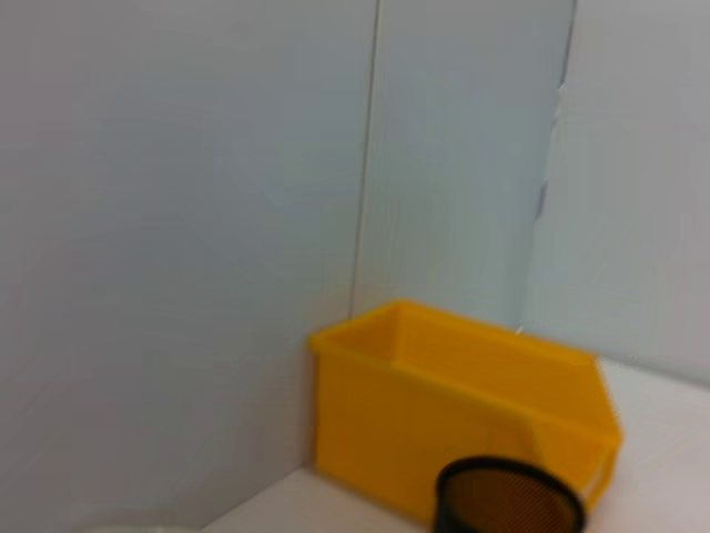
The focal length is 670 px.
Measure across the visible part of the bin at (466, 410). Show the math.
Real size: about 24.2 cm
Edge pixels: (314, 383), (613, 469)
Size in pixels = sqrt((613 - 314)^2 + (469 - 383)^2) = 311 px
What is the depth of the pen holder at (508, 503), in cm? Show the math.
Real size: about 8.2 cm
Edge pixels: (436, 494), (575, 494)
Size in pixels = 575 - 436 = 139 px
Depth = focal length * real size / size in pixels = 670 * 8.2 / 139 = 39.5 cm
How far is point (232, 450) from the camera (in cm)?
49.7
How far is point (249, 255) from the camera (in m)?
0.46
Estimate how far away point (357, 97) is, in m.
0.52
